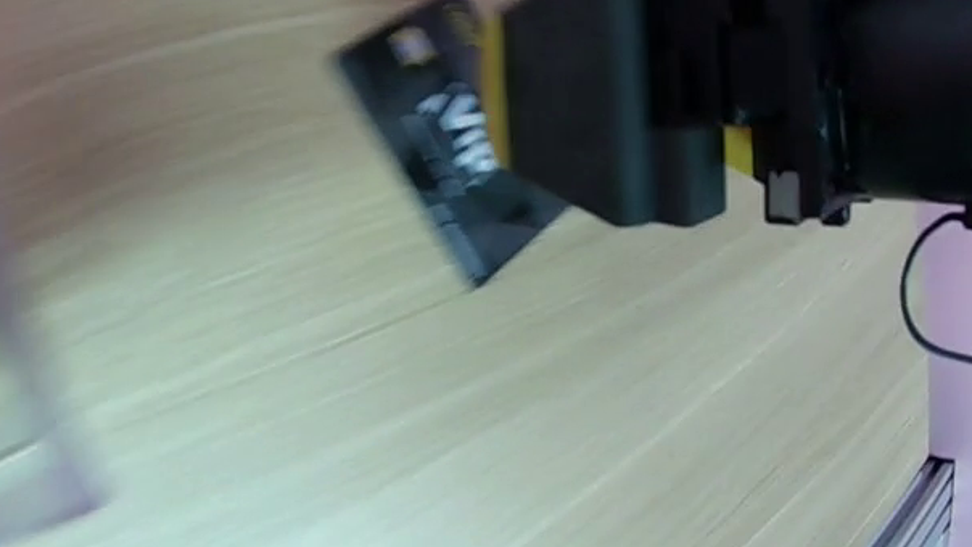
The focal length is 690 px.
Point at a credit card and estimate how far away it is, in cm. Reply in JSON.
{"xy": [424, 139], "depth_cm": 20.4}
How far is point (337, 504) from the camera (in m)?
0.187
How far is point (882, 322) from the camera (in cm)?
39.2
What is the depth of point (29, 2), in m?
0.132
